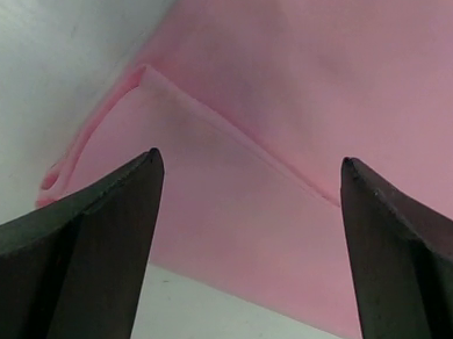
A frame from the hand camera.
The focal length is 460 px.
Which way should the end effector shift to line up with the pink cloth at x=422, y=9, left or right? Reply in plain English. The pink cloth at x=422, y=9 is positioned to the gripper's right.
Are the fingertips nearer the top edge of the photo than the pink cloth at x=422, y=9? No.
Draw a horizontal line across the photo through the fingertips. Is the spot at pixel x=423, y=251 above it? No.
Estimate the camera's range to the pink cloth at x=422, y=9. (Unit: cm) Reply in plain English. Relative to the camera, the pink cloth at x=422, y=9 sits at a depth of 24.0 centimeters.
